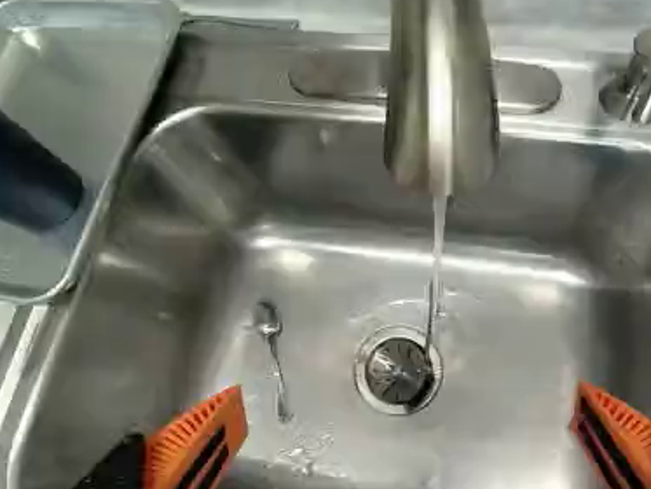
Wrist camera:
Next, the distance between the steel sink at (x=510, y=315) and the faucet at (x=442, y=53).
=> 16.4 in.
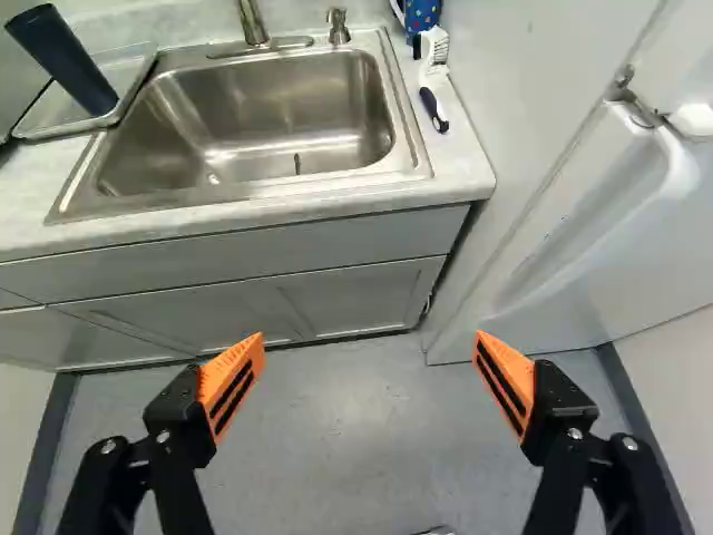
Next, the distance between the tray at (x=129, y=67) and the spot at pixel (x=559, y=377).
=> 39.3 in.
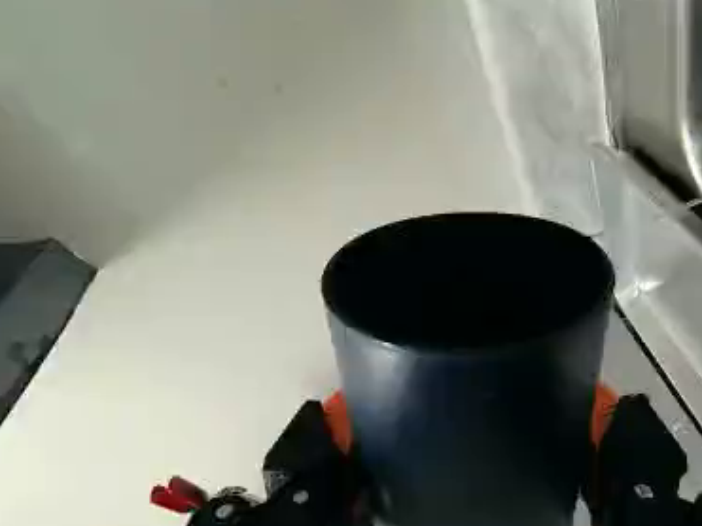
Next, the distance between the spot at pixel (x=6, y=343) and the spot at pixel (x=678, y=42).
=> 20.4 in.
